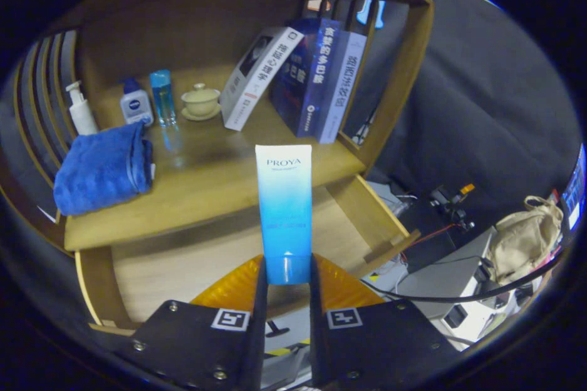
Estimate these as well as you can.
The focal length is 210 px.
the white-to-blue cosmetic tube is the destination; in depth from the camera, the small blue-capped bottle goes closer
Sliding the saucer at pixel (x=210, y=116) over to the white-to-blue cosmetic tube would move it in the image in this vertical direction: down.
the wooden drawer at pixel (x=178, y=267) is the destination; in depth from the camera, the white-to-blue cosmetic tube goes farther
